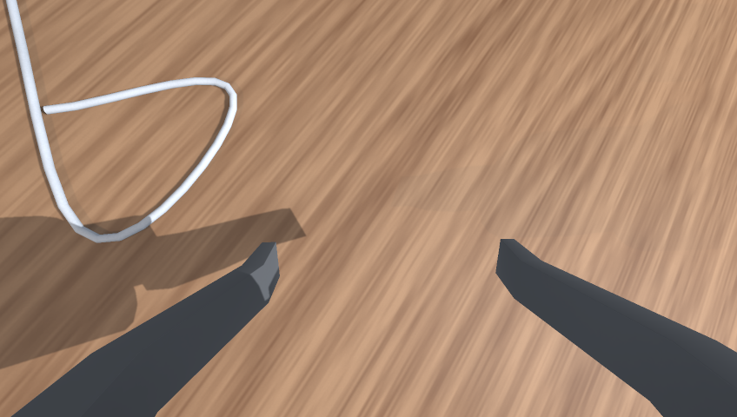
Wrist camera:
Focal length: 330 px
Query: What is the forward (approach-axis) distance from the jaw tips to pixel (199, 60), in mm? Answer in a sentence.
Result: The gripper's remaining advance to be level with pixel (199, 60) is 108 mm.
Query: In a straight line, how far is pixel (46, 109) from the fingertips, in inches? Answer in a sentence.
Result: Right now, pixel (46, 109) is 7.7 in from the gripper tips.
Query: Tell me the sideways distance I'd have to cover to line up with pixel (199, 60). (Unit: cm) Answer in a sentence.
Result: The left/right gap between the gripper fingers and pixel (199, 60) measures 10.7 cm left.
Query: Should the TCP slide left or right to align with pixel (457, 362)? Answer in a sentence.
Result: From the hand's current position, pixel (457, 362) is to the right.
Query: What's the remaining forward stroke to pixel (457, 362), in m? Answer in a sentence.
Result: Measured along the approach axis, the fingertips are short of pixel (457, 362) by 0.040 m.
